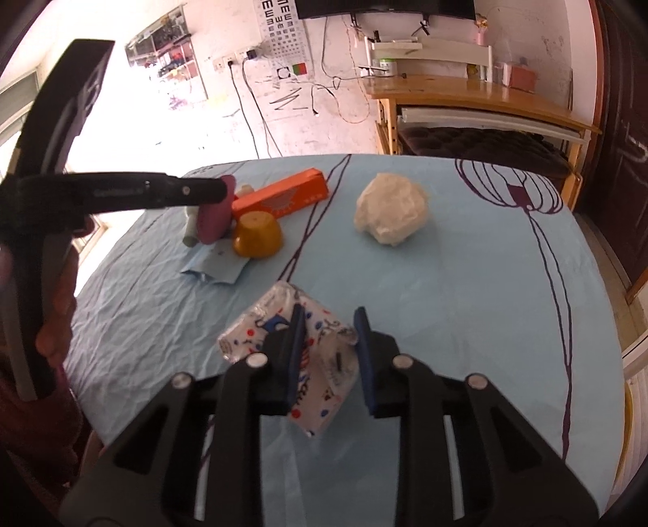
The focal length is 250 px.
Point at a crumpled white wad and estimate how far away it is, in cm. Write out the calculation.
Location: (391, 213)
Endpoints: (362, 191), (422, 227)
Size in pixels = √((422 - 362)² + (227 - 191)²) = 70 px
Real size ≈ 5.1 cm
Depth = focal length · real size / size in pixels = 250 · 5.1 / 70 = 18.2 cm
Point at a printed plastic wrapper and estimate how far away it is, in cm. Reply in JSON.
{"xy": [251, 337], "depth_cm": 11.7}
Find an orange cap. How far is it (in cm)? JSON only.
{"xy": [257, 235], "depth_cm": 18.3}
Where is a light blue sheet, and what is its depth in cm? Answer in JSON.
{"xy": [215, 270], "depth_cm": 18.1}
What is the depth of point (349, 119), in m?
1.317
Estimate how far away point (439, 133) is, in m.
0.983
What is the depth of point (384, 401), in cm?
6.5
